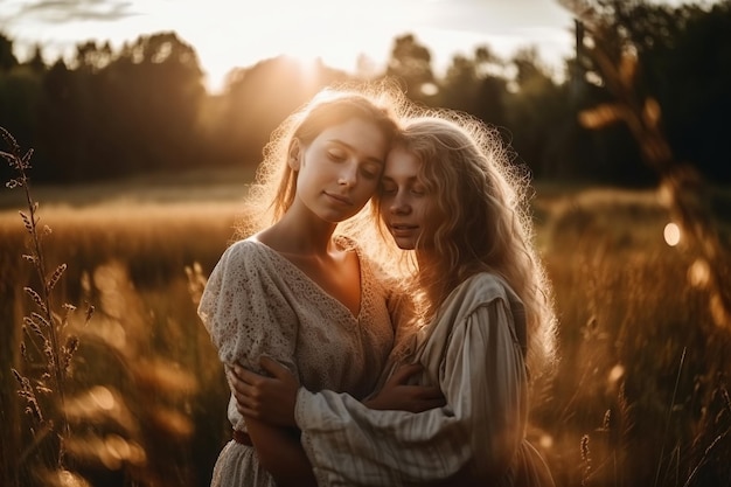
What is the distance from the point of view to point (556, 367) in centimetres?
357

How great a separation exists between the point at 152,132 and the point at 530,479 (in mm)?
12340

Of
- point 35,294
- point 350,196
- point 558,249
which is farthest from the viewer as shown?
point 558,249

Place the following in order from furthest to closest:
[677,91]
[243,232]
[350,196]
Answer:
[677,91] → [243,232] → [350,196]

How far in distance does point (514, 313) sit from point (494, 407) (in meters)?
0.29

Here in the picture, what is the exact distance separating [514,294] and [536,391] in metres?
1.31

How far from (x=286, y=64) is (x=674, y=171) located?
1234 centimetres

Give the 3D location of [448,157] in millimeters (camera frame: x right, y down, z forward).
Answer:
(246, -255, 2514)

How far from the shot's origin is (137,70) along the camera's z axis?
12.4 meters

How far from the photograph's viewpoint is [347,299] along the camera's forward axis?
262 centimetres

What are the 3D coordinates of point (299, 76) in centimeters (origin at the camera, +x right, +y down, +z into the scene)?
(-92, -233, 1190)

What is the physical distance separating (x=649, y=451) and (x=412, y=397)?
1.52 m

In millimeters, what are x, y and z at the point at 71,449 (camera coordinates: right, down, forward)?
(-793, 555, 2301)

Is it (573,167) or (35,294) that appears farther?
(573,167)

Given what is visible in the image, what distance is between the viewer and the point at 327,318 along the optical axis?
2.50 m

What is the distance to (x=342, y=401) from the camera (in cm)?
224

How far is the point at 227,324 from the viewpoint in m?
2.31

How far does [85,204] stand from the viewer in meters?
8.46

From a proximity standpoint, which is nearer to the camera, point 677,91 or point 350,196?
point 350,196

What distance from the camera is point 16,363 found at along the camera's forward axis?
318cm

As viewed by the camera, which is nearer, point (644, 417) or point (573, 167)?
point (644, 417)

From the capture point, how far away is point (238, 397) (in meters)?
2.28

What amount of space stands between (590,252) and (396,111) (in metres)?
3.54
